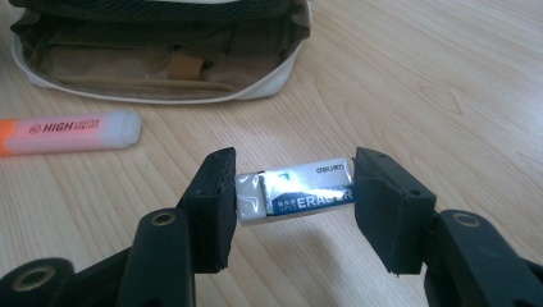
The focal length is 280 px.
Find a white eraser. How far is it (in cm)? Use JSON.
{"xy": [297, 188], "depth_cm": 8.5}
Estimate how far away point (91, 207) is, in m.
0.162
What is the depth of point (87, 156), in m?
0.180
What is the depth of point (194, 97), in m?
0.190
